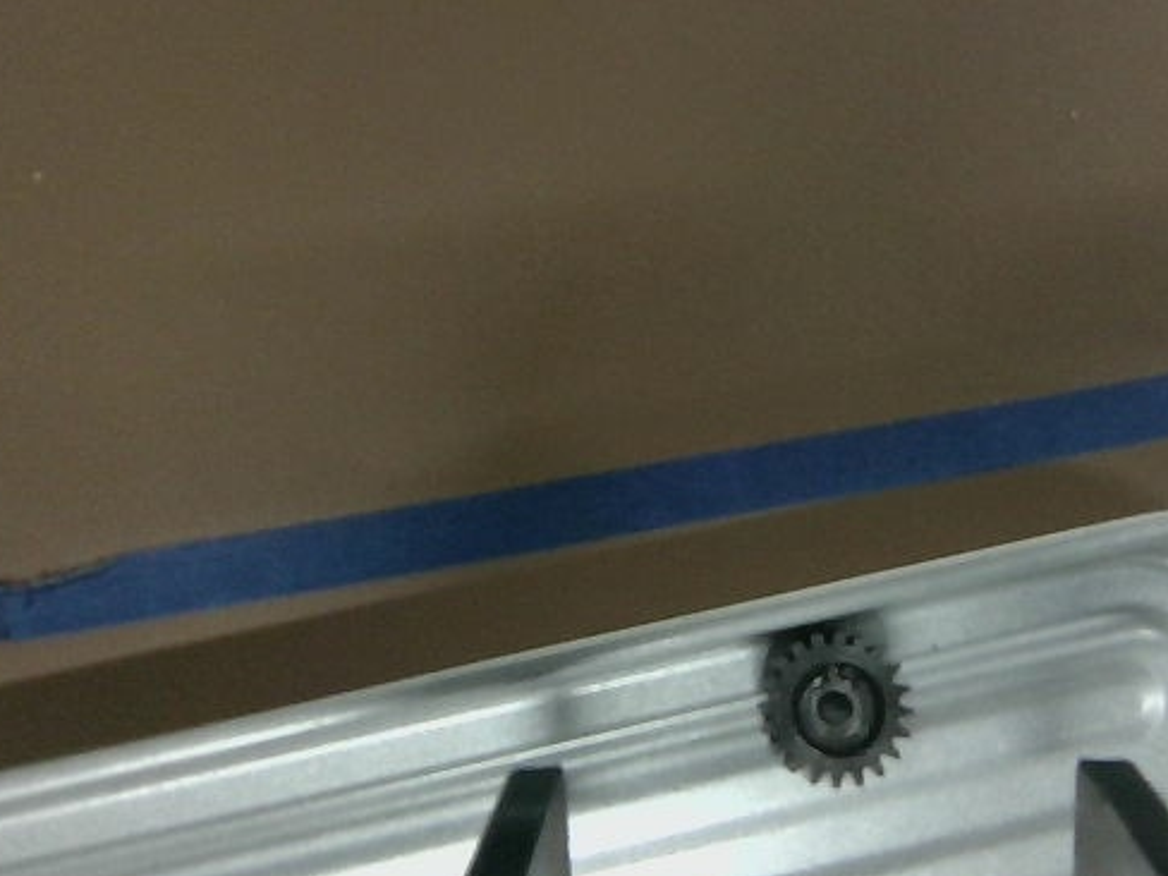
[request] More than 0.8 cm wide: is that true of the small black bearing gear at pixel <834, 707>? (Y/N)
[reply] Y
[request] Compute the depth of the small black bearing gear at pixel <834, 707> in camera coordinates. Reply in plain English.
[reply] The small black bearing gear at pixel <834, 707> has a depth from the camera of 15.8 cm.
